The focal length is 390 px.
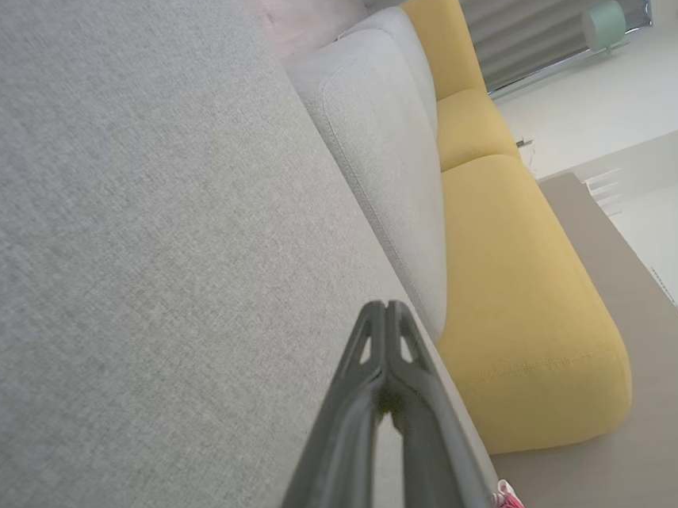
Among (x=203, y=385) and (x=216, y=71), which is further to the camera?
(x=216, y=71)

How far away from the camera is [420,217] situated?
757 mm

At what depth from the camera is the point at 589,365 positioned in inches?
26.41

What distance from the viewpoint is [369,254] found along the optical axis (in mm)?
407

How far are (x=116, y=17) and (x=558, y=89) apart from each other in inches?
123.55

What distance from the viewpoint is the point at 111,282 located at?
0.513 feet

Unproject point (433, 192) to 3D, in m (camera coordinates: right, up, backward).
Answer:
(0.237, 0.153, -0.967)

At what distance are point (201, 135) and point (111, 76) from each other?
5.0 cm

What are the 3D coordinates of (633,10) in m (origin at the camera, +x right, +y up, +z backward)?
(2.328, 1.954, -2.871)

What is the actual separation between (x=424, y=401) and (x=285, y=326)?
0.566 ft

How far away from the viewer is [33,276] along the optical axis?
13.6 centimetres

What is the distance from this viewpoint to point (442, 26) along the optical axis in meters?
2.487

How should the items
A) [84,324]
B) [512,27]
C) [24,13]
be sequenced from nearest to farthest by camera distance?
[84,324] < [24,13] < [512,27]

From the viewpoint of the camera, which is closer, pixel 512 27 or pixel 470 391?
pixel 470 391

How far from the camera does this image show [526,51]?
316.9 cm

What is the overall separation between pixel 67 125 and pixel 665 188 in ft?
7.478

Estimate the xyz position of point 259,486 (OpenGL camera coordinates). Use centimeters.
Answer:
(-3.8, -11.1, -18.2)

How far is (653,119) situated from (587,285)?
1.518 m

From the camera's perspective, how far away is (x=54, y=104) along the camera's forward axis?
16.1 centimetres

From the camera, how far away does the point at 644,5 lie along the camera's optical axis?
2838 mm

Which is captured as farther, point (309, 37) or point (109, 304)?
point (309, 37)

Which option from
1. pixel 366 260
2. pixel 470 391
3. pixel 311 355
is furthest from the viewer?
pixel 470 391

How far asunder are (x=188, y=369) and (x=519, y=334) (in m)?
0.735
